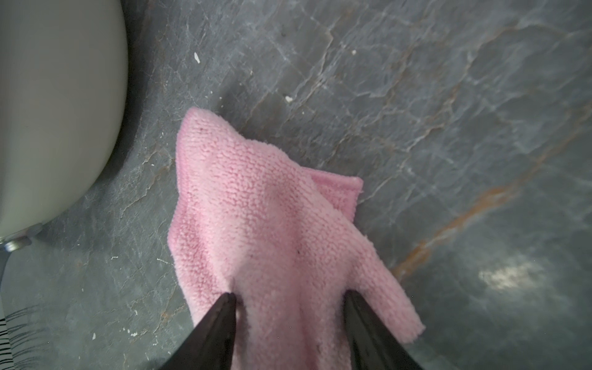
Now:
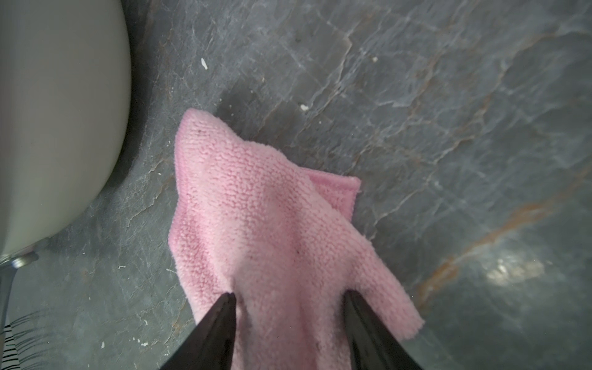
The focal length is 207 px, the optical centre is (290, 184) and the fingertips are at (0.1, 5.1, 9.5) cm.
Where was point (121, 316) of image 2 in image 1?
[112, 307]
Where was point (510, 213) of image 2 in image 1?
[476, 197]
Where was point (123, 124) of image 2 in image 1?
[119, 117]
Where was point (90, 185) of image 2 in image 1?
[84, 174]
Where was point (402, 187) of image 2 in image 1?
[378, 174]
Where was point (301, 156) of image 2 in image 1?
[285, 145]
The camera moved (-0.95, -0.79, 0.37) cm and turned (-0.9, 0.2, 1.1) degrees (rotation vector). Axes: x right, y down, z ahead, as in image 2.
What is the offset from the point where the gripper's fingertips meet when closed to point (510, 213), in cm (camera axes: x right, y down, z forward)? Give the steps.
Match in image 1: (476, 197)
Lens distortion: small
With the camera's turn undone = (476, 197) rotated by (0.9, -0.2, -1.1) degrees = (475, 190)
Disparity in x = 475 − 510 = -35 px
Pixels from centre = 475 − 290 = 185 px
Depth = (focal length × move right − pixels from centre × move ahead) ÷ disparity = (207 × (-0.95) − 185 × 0.37) ÷ (-35) = (-196.65 − 68.45) ÷ (-35) = -265.1 ÷ (-35) = 7.6 cm
Right of the camera = (x − centre x) × depth ÷ focal length = (510 − 290) × 7.6 ÷ 207 = 8.1 cm
Down from the camera = (y − centre y) × depth ÷ focal length = (213 − 184) × 7.6 ÷ 207 = 1.1 cm
Offset = (right, down, depth) − fingertips = (8.1, 1.1, 7.6) − (0.1, 5.1, 9.5) = (8.0, -4.0, -1.9) cm
Is that point where the fingertips would close? no
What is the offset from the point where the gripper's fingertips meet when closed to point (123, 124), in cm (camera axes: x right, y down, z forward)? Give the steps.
Match in image 1: (119, 117)
Lens distortion: small
With the camera's turn undone = (119, 117) rotated by (0.9, -0.2, -1.1) degrees = (116, 117)
Disparity in x = 116 − 123 = -7 px, too small to triangulate
Depth ≈ 16.5 cm
Right of the camera ≈ -13.3 cm
Down from the camera ≈ -4.5 cm
Offset = (right, down, depth) − fingertips = (-13.3, -4.5, 16.5) − (0.1, 5.1, 9.5) = (-13.4, -9.6, 7.0) cm
Is that point where the fingertips would close? no
